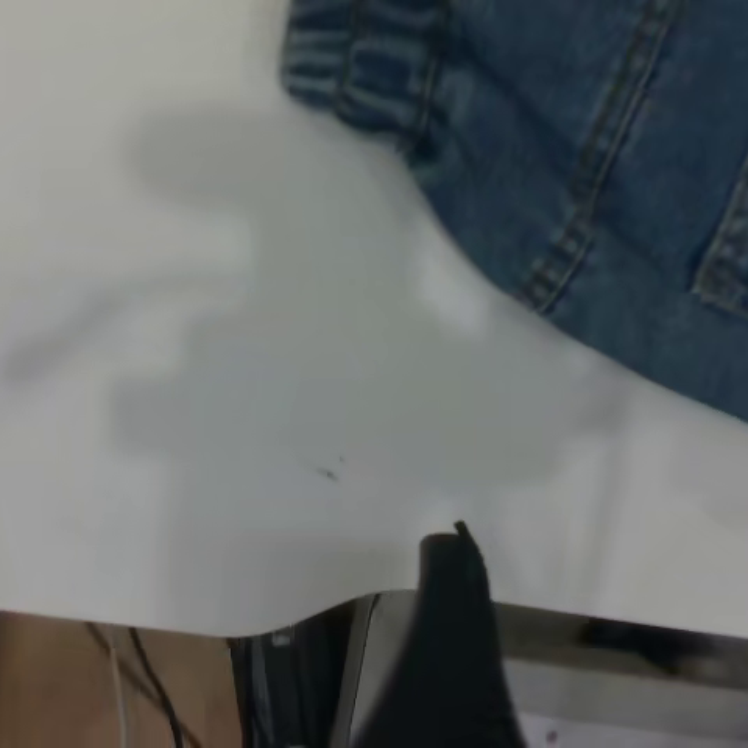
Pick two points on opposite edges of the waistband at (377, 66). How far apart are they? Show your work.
Real span ≈ 4.2 cm
Opposite edges: (285, 51), (435, 76)
Apparent span = √((435 − 285)² + (76 − 51)²) = 152 px
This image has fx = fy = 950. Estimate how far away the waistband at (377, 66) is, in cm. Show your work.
Depth = focal length × real span ÷ apparent span = 950 × 4.2 ÷ 152 = 26.2 cm
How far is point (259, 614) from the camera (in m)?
0.297
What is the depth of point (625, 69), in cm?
27.1
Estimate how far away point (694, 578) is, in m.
0.307
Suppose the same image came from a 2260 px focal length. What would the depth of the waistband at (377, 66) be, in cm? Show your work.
Depth = focal length × real span ÷ apparent span = 2260 × 4.2 ÷ 152 = 62.4 cm
